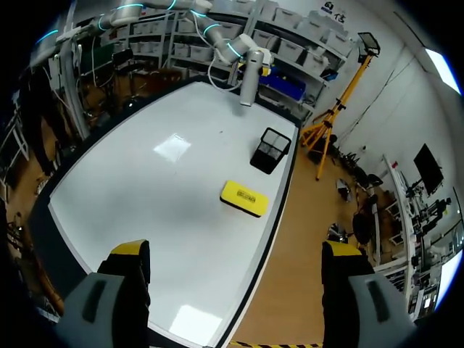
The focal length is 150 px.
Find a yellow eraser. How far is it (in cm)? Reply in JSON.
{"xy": [235, 195], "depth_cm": 34.8}
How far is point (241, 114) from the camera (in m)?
0.59
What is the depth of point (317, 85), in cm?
170.4
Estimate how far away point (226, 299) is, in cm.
23.1
